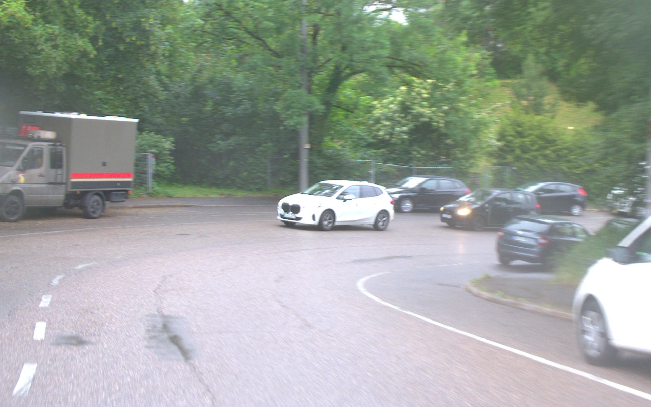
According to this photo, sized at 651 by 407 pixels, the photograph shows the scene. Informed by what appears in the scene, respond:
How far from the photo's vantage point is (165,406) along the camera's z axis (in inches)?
315

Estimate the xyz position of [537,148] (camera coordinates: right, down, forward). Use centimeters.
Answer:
(1007, -241, 5469)

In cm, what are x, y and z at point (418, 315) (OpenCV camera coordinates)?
(116, 142, 1422)

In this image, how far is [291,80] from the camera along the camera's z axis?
1986 inches

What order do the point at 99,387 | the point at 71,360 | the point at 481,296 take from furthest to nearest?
1. the point at 481,296
2. the point at 71,360
3. the point at 99,387

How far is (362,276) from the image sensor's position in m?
21.6

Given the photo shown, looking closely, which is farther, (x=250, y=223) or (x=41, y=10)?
(x=250, y=223)

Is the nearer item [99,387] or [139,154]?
[99,387]

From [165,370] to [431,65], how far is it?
39448mm

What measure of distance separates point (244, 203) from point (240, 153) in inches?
362

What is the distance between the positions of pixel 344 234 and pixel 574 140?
24.5 metres

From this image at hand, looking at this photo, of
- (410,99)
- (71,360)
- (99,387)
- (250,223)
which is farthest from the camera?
(410,99)

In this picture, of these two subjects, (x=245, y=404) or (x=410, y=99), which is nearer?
(x=245, y=404)

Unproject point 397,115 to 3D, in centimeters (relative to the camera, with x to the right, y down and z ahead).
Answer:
(350, -393, 5475)

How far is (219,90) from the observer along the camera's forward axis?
50301 millimetres

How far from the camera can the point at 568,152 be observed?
55.0m

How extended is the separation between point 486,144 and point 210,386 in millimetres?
45712

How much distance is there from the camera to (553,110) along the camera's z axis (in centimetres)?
5495

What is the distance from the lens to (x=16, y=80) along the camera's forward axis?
124ft

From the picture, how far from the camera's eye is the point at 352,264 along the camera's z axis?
81.8ft

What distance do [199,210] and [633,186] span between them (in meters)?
16.6

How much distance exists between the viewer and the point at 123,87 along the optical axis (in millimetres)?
42512

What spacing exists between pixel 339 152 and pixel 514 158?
9.72m
